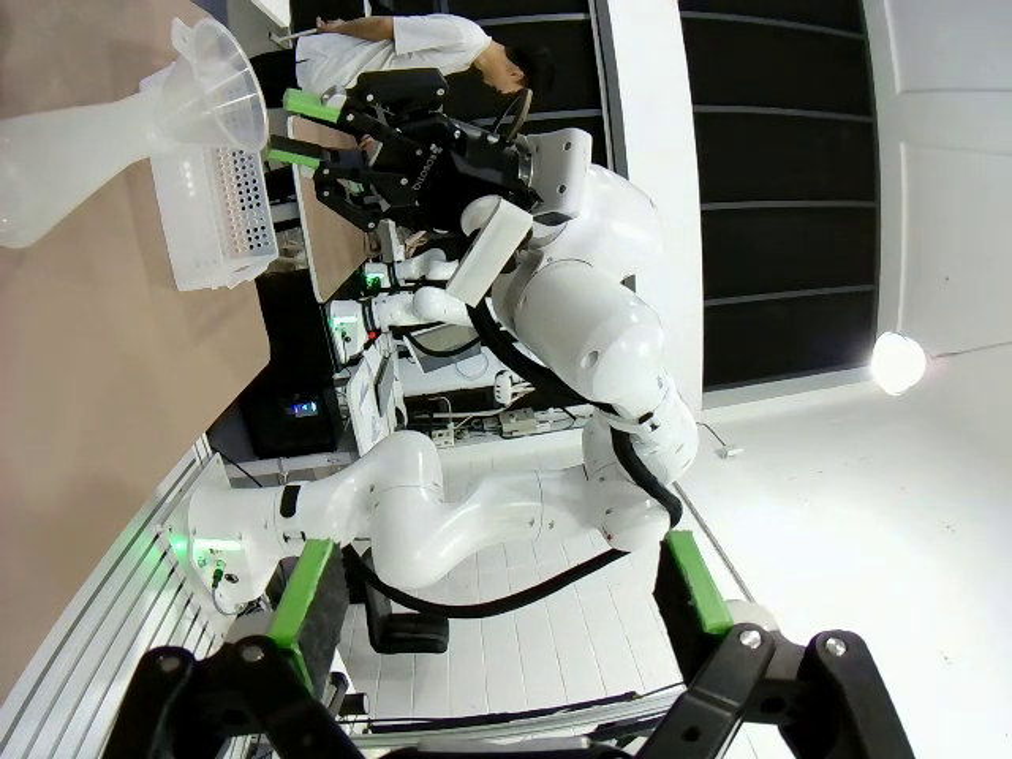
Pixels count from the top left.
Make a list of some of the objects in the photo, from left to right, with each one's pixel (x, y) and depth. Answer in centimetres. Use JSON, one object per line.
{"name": "white plastic basket", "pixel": [190, 283], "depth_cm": 59.6}
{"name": "round ceiling light", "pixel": [898, 362], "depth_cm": 255.8}

